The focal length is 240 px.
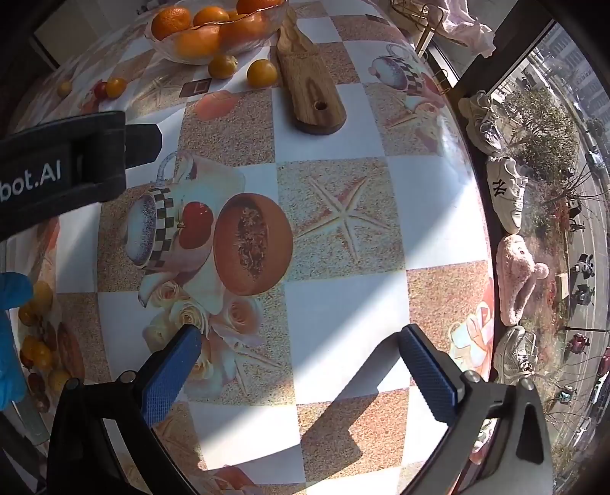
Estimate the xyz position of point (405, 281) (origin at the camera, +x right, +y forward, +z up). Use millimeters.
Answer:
(55, 112, -11)

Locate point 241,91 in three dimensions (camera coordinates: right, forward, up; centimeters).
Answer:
(-4.0, 12.9, 11.7)

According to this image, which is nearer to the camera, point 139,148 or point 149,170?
point 139,148

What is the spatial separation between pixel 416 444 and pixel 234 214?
0.582 feet

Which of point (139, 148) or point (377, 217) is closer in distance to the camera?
point (139, 148)

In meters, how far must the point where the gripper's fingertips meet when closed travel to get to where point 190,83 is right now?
0.195

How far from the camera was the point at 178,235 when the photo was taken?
11.6 centimetres

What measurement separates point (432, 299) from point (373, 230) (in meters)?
0.049

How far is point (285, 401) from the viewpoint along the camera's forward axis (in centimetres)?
10.7

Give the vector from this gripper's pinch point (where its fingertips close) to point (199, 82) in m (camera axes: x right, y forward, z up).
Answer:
(-0.078, 0.001, 0.173)

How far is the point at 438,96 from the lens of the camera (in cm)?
12.3

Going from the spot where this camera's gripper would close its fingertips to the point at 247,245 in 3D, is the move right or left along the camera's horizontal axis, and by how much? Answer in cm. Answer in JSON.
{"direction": "left", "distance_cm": 2.7}

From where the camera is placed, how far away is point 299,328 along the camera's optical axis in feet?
0.367

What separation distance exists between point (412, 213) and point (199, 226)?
11.5 cm

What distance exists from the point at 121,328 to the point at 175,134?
0.130 m

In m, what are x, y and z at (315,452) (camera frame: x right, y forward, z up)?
(0.010, 0.102, -0.112)

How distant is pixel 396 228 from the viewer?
0.376ft

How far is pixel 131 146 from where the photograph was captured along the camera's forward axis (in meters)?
0.074

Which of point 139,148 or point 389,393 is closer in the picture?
point 139,148

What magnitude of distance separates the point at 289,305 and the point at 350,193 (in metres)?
0.066

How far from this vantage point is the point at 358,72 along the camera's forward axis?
0.416 feet

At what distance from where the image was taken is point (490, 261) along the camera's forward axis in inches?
4.30

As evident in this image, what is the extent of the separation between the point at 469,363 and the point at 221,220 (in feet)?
0.543

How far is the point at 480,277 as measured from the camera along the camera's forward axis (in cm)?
10.8

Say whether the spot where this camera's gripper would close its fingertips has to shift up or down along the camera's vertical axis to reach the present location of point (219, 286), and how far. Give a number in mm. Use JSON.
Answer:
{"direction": "up", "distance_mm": 23}
